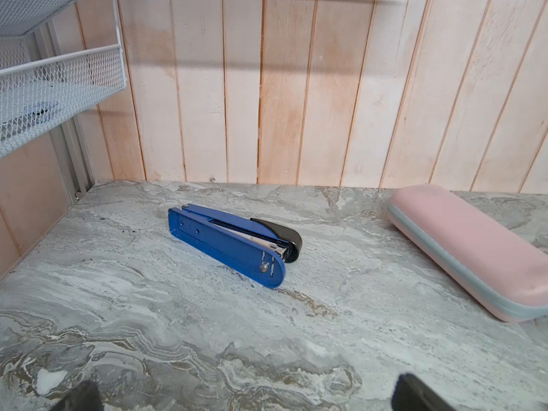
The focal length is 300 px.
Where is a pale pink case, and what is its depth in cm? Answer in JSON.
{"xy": [481, 250], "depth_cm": 27.1}
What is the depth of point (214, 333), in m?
0.248
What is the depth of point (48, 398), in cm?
20.7
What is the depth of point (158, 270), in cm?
30.6
